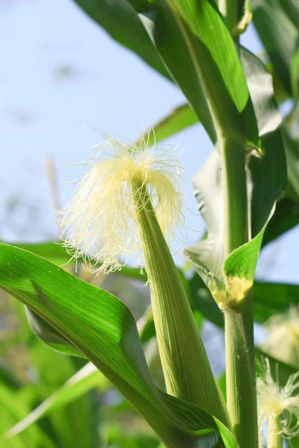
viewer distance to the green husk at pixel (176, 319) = 0.572 metres
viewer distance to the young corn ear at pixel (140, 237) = 0.592 metres
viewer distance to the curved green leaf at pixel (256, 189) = 0.682 metres
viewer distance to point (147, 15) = 0.737 metres
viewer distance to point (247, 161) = 0.698 metres
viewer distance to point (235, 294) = 0.616 metres
